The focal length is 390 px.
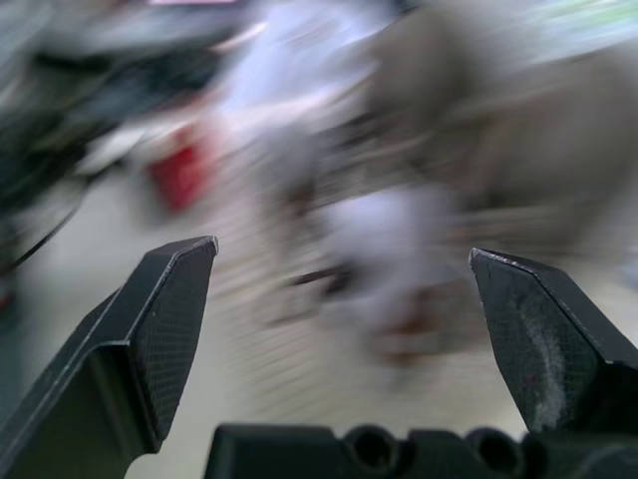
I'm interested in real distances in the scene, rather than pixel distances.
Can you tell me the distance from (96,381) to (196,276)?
0.033m

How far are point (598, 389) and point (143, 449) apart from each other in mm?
77

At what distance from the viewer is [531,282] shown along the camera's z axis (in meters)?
0.077

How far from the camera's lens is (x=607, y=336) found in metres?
0.063

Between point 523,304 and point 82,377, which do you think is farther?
point 523,304

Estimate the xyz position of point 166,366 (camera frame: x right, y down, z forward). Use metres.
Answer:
(-0.028, 0.024, 0.072)

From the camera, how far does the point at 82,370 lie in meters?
0.057

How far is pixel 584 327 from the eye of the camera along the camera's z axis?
0.212ft

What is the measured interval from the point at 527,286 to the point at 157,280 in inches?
2.85

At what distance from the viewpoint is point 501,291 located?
8.8 cm

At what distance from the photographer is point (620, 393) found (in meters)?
0.060

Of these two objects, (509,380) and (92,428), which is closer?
(92,428)

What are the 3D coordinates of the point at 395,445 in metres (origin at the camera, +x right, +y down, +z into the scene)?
(0.011, 0.030, 0.057)

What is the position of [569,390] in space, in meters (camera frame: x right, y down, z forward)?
(0.043, 0.026, 0.066)

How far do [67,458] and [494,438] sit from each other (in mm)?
63

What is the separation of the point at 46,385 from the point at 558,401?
8.2cm

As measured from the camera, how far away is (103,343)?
0.194 feet

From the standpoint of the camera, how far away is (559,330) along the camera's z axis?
0.226 ft

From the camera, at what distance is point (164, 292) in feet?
0.234

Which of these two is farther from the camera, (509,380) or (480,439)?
(509,380)
